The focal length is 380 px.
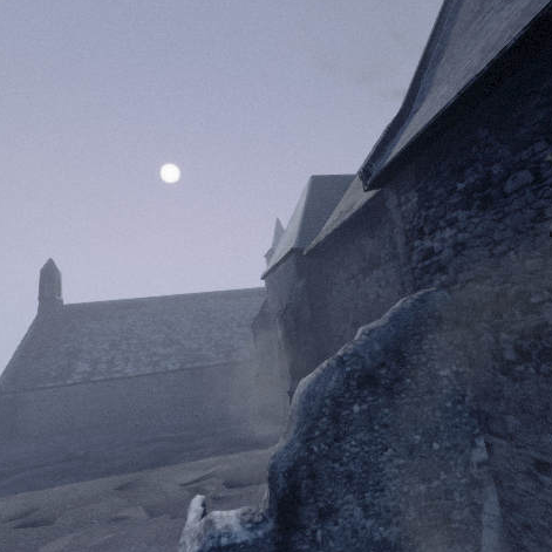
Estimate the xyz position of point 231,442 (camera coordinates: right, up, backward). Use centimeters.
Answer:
(-194, -727, -1695)

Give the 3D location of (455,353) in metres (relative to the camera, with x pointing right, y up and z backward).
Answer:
(2.64, -1.12, -5.57)

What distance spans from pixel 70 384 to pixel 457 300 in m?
26.9

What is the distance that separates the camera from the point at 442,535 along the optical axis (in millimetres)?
5115

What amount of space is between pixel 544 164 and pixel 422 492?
438 centimetres

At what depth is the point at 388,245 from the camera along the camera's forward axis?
28.5ft

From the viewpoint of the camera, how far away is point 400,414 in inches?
210

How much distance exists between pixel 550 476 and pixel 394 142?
574 cm

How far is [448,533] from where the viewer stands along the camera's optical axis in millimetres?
5126

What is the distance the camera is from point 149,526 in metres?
9.81

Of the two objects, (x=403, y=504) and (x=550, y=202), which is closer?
(x=550, y=202)

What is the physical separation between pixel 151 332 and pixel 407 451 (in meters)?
27.6

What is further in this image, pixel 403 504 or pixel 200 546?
pixel 403 504

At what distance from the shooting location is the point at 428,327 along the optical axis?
18.4 feet

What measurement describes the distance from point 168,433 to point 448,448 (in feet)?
59.6

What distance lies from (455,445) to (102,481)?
13129 millimetres

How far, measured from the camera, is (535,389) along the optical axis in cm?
447

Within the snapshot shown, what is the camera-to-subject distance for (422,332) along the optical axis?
220 inches

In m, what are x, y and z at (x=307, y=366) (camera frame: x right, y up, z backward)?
(1.17, -3.25, -13.89)

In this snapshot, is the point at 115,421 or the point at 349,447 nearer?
the point at 349,447

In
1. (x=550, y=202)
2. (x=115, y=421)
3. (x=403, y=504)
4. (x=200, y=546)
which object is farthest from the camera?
(x=115, y=421)

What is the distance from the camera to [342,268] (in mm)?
11494

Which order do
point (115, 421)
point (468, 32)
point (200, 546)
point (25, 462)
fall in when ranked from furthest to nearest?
point (115, 421)
point (25, 462)
point (468, 32)
point (200, 546)
